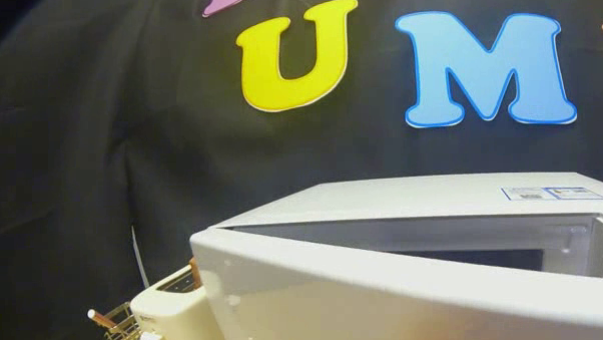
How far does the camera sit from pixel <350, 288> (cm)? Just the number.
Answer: 13.3
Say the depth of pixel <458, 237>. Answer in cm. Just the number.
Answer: 18.5
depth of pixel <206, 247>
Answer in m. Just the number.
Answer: 0.251
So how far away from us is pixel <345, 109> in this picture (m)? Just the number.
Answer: 0.689
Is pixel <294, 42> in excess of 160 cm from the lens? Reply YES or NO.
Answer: NO
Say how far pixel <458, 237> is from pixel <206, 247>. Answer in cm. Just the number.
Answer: 18.9
